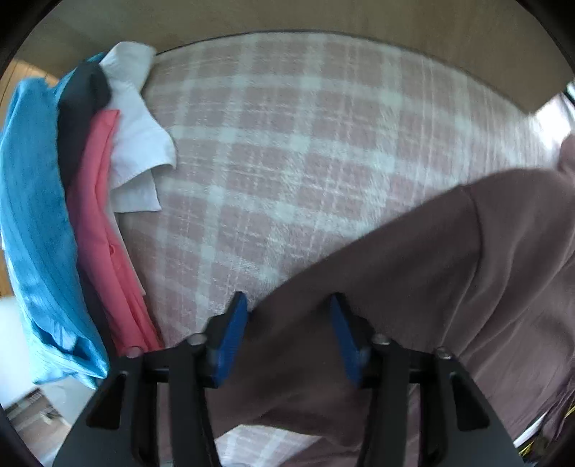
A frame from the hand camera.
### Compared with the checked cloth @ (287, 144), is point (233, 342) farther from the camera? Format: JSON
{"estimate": false}

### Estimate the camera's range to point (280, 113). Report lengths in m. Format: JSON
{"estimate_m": 0.122}

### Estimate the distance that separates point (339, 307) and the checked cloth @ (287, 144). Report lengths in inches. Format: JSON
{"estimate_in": 3.8}

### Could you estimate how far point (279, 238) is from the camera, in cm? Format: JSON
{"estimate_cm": 13.6}

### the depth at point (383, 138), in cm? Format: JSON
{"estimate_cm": 10.9}

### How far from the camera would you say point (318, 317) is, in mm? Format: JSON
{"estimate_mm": 131}

